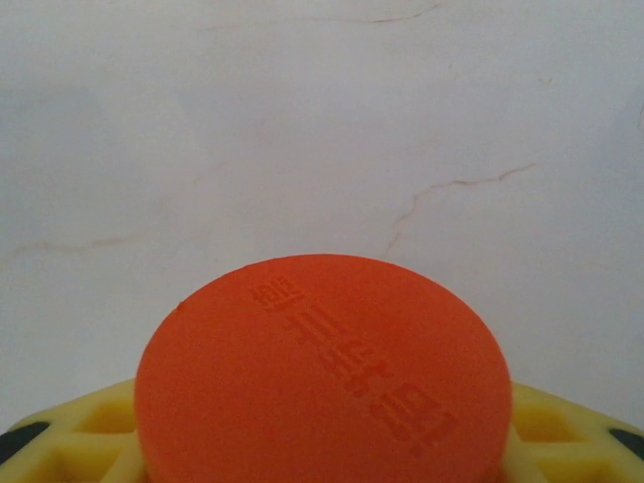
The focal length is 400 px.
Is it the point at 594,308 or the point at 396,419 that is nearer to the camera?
the point at 396,419

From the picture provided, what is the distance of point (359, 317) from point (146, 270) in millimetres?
176

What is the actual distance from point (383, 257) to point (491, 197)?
6.9cm

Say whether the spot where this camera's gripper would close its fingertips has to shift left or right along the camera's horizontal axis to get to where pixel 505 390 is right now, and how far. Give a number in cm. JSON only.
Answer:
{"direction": "right", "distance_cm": 2.7}

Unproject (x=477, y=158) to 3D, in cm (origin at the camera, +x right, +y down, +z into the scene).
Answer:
(9.2, -4.8, 22.9)

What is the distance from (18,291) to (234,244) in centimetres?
12.3

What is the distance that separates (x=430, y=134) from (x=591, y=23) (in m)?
0.16

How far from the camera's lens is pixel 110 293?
0.21m

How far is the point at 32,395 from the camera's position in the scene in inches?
7.30

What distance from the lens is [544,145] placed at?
22.9 centimetres

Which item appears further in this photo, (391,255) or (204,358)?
(391,255)

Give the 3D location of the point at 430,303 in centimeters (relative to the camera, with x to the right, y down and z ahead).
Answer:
(2.1, 1.2, 7.4)

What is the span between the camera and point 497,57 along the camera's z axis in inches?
10.72

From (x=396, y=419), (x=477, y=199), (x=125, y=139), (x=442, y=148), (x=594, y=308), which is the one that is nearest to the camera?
(x=396, y=419)

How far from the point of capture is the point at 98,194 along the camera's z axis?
0.25 m

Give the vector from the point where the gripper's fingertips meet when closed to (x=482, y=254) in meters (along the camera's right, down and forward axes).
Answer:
(0.080, -0.027, 0.104)

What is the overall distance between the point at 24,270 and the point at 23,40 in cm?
25.9

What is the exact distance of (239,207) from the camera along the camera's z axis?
9.04 inches

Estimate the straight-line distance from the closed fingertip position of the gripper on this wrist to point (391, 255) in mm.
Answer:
118

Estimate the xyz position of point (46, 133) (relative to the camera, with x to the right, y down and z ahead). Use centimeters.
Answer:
(-19.9, -7.9, 28.5)

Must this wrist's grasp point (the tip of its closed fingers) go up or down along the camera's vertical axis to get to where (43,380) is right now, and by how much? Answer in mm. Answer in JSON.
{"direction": "down", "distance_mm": 34}

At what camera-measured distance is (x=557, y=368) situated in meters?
0.17

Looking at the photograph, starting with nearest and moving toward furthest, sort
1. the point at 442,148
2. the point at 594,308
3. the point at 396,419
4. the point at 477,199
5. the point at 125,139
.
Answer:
the point at 396,419
the point at 594,308
the point at 477,199
the point at 442,148
the point at 125,139

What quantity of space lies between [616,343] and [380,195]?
0.423ft

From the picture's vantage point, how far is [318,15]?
32.3cm

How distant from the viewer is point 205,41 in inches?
12.70

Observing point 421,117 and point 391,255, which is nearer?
point 391,255
